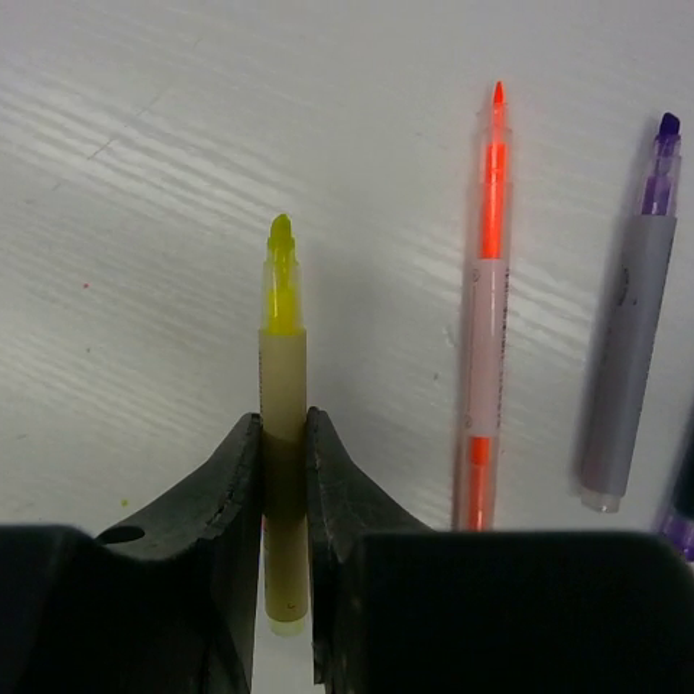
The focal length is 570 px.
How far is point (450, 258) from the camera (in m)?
0.154
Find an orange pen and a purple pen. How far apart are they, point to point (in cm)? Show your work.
Orange pen: pixel (479, 441), depth ≈ 15.6 cm
Purple pen: pixel (632, 311), depth ≈ 14.7 cm
Difference across the image ≈ 5.1 cm
Depth difference = 15.6 − 14.7 = 0.9 cm
Total distance = √(difference across the image² + depth difference²) = √(5.1² + 0.9²) = 5.2 cm
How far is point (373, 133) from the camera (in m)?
0.150
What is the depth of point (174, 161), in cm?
15.5
